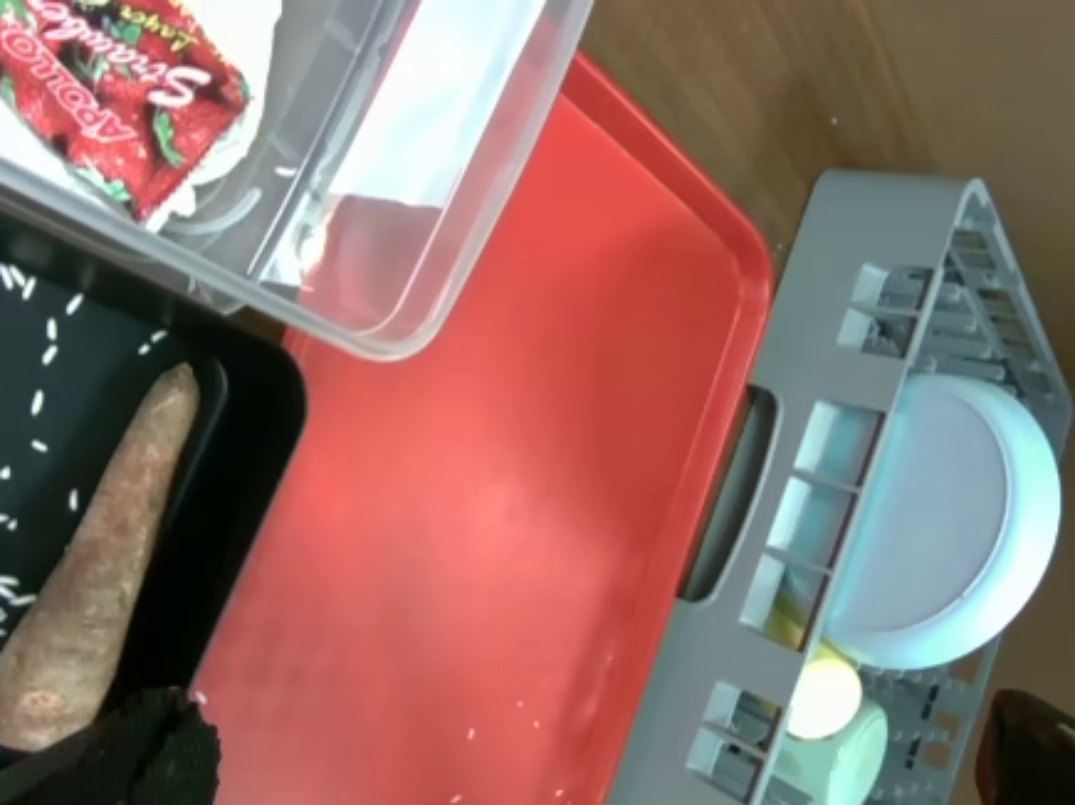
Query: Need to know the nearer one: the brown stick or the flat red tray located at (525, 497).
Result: The brown stick.
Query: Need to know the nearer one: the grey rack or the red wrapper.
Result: The red wrapper.
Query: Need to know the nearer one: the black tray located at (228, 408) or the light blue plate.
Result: The black tray.
